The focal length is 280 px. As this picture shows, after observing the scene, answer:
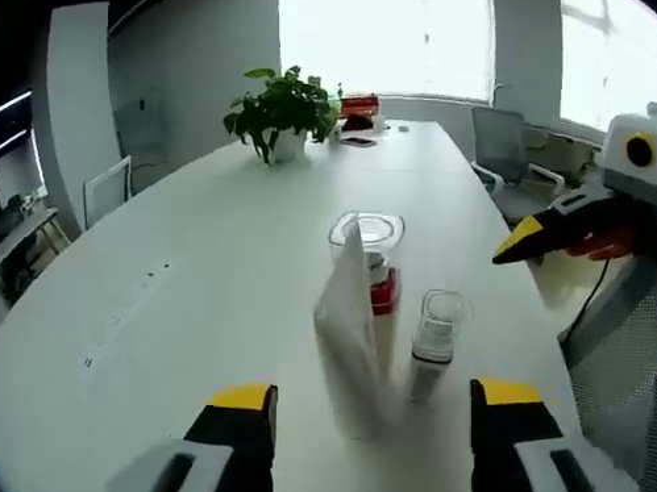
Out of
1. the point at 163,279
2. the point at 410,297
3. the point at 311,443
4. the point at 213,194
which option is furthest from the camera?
the point at 213,194

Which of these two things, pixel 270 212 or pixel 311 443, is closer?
pixel 311 443

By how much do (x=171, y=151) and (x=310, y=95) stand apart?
2598 mm

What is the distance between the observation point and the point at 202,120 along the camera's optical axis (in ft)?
7.967

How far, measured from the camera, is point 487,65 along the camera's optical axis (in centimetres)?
167.9

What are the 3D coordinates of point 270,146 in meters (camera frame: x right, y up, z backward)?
(-0.195, 0.322, -0.856)

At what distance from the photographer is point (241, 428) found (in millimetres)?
74

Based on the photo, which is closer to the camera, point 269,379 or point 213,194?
point 269,379

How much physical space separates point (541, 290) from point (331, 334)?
1.784m

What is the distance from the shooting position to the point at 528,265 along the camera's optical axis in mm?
1508

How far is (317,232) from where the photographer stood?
0.490 meters

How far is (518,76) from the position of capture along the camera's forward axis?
1578 millimetres

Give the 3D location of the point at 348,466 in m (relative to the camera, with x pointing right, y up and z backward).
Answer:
(0.009, -0.178, -0.173)

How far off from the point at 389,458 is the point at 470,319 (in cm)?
18.7

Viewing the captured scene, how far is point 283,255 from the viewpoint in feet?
1.426

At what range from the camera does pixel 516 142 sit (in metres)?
1.380

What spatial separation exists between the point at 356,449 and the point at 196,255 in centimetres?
40.7

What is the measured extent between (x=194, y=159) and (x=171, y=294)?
110.24 inches

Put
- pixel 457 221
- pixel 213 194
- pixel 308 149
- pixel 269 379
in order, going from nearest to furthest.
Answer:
pixel 269 379
pixel 457 221
pixel 213 194
pixel 308 149

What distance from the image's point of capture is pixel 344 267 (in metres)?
0.092

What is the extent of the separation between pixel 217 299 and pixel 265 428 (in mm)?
314

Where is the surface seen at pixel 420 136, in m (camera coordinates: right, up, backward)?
(0.419, 0.523, -1.187)
